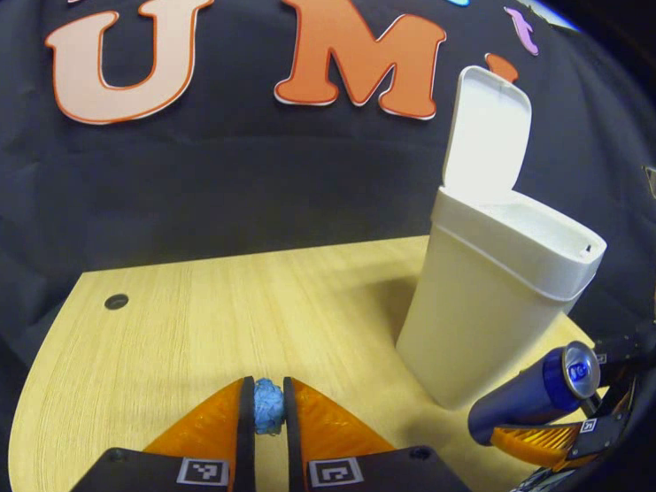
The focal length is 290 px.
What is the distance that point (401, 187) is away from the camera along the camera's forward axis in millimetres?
674

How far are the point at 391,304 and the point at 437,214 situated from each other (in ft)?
0.990

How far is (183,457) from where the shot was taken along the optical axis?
5.1 cm

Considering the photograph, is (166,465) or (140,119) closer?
(166,465)

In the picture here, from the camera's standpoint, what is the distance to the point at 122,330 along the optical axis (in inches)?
15.45

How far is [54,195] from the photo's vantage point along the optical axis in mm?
342

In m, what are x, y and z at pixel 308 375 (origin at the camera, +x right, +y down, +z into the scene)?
(-0.022, 0.228, 0.400)

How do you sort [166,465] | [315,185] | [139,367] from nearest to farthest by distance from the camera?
[166,465] < [139,367] < [315,185]

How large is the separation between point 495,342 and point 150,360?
49.6 cm

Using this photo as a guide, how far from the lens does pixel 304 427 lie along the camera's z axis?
0.282 feet

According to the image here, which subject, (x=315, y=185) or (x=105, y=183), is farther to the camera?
(x=315, y=185)

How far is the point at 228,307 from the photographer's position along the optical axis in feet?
1.657

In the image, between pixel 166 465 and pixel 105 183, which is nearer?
pixel 166 465

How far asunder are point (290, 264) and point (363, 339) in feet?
0.871

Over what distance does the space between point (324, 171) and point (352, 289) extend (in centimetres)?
28.7

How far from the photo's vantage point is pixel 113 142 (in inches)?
14.08

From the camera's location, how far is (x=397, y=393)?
398 mm

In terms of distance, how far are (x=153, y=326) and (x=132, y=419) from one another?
209 millimetres

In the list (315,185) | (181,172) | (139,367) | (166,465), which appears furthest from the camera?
(315,185)

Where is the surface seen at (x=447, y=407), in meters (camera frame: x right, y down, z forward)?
(0.216, 0.289, 0.368)

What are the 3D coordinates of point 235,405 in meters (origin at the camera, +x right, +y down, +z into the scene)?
(-0.035, 0.076, 0.096)

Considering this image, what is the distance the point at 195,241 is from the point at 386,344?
1.484 ft

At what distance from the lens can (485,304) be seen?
0.924ft
